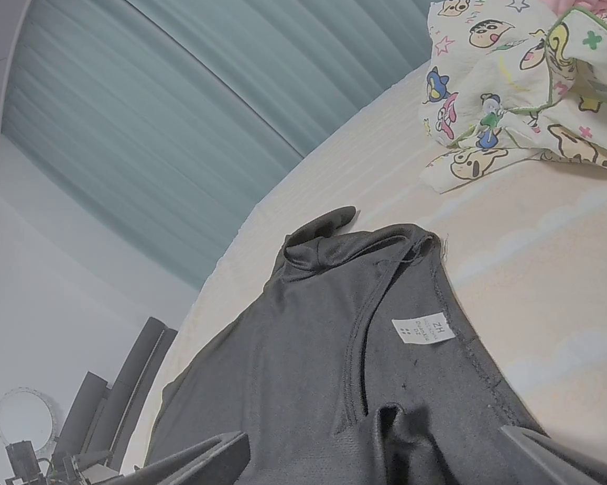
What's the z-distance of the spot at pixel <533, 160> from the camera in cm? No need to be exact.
Estimated at 16 centimetres.
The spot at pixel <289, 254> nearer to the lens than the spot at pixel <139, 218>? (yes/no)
Yes.
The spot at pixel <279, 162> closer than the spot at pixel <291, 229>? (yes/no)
No.
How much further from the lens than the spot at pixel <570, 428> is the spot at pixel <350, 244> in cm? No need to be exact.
It's 22 centimetres farther away.
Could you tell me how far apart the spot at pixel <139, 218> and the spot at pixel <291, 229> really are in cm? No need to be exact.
It comes to 212 centimetres.
